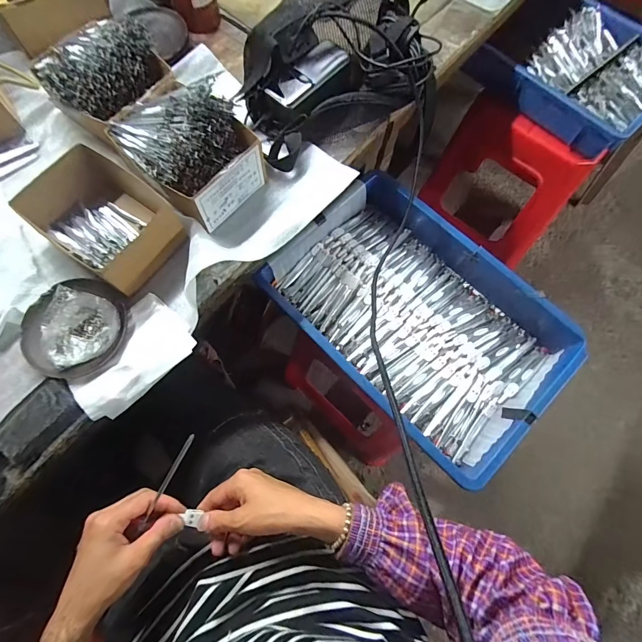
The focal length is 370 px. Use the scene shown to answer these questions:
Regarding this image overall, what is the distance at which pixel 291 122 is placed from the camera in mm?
516

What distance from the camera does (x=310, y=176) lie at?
1.680ft

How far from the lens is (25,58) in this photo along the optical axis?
0.59 m

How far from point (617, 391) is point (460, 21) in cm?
103.7

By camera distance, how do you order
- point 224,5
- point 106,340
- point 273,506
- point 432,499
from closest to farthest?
point 273,506 < point 106,340 < point 224,5 < point 432,499

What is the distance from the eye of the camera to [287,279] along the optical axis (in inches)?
24.15

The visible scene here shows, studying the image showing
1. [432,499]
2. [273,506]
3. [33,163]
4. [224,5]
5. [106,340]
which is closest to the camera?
[273,506]

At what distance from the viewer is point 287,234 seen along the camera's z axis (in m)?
0.48

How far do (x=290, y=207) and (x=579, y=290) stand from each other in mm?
1047

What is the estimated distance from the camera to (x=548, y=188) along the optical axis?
2.603ft

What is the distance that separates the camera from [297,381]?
971mm

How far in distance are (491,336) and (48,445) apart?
0.61 m

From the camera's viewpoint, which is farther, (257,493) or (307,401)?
(307,401)

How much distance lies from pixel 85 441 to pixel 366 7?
2.273 ft

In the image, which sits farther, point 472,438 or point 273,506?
point 472,438

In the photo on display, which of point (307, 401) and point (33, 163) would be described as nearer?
point (33, 163)

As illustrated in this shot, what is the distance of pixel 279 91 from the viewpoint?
534mm

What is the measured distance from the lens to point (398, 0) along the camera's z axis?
0.54 meters

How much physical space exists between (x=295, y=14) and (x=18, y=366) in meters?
0.57

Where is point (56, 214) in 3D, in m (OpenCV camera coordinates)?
(-0.338, -0.136, 0.469)

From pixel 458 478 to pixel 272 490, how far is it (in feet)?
0.81

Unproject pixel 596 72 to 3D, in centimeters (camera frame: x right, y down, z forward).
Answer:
(52.8, -47.7, 72.6)

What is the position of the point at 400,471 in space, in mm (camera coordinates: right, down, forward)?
(206, 389, 965)
